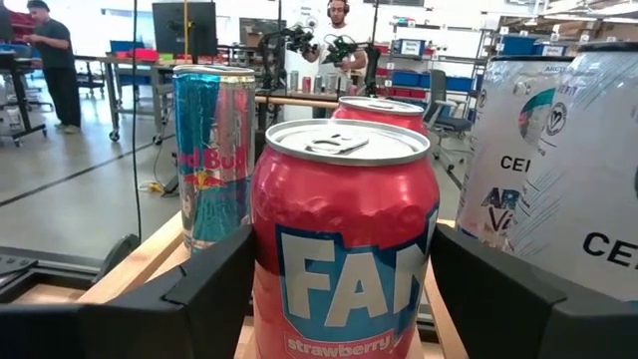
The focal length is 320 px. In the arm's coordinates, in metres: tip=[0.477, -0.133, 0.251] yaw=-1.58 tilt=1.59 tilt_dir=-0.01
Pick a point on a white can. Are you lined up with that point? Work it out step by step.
White can: at (558, 159)
Going straight down, the gripper lands at: (347, 236)
Offset right in the picture ≈ 0.068 m
Offset up in the picture ≈ 0.005 m
Picture right, in the arm's axes = (cos(yaw), sin(yaw)) = (cos(-1.58), sin(-1.58)) = (-0.009, -1.000)
Picture up, in the arm's axes = (-sin(yaw), cos(yaw)) = (1.000, -0.009)
Move = offset right × picture right + offset up × picture up = 0.068 × (-0.009, -1.000) + 0.005 × (1.000, -0.009) = (0.004, -0.068) m
Goal = tip + move = (0.477, -0.133) + (0.004, -0.068) = (0.481, -0.201) m
Length of the move = √(0.004² + (-0.068)²) = 0.068 m
Lined up (within 0.02 m)? 0.068 ≥ 0.02, so no
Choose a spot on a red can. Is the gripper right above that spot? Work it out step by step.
Red can: at (343, 239)
Going straight down, the gripper lands at: (347, 236)
Offset right in the picture ≈ -0.003 m
Offset up in the picture ≈ -0.019 m
Picture right, in the arm's axes = (cos(yaw), sin(yaw)) = (cos(-1.58), sin(-1.58)) = (-0.009, -1.000)
Picture up, in the arm's axes = (-sin(yaw), cos(yaw)) = (1.000, -0.009)
Move = offset right × picture right + offset up × picture up = -0.003 × (-0.009, -1.000) + (-0.019) × (1.000, -0.009) = (-0.019, 0.003) m
Goal = tip + move = (0.477, -0.133) + (-0.019, 0.003) = (0.458, -0.130) m
Length of the move = √((-0.019)² + 0.003²) = 0.019 m
Lined up (within 0.02 m)? 0.019 < 0.02, so yes
